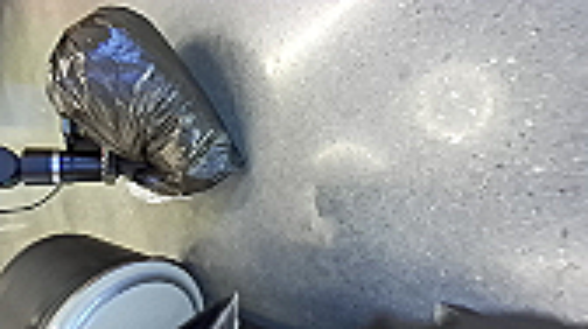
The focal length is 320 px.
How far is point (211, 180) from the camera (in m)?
0.510
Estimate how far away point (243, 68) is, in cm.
51.5
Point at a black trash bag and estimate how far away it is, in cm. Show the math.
Pixel: (124, 89)
Edges: (73, 24), (197, 189)
Size in pixels = sqrt((197 - 73)^2 + (189 - 24)^2) = 206 px
Physical size: about 29.3 cm
Depth = focal length * physical size / size in pixels = 320 * 29.3 / 206 = 45.5 cm
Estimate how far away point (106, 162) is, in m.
0.514
